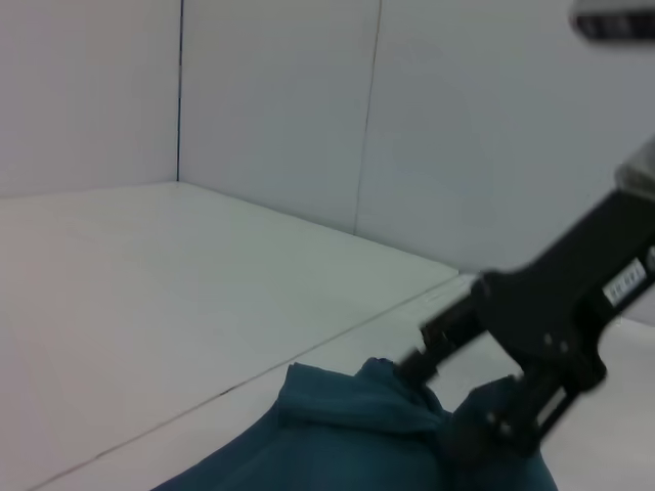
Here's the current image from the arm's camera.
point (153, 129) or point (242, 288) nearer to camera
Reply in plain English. Point (242, 288) is closer.
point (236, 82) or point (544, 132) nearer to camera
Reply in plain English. Point (544, 132) is closer.
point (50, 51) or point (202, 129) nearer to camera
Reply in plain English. Point (50, 51) is closer.
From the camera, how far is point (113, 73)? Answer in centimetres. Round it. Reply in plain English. Estimated at 103 centimeters.
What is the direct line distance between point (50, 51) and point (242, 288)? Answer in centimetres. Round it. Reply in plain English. Around 51 centimeters.
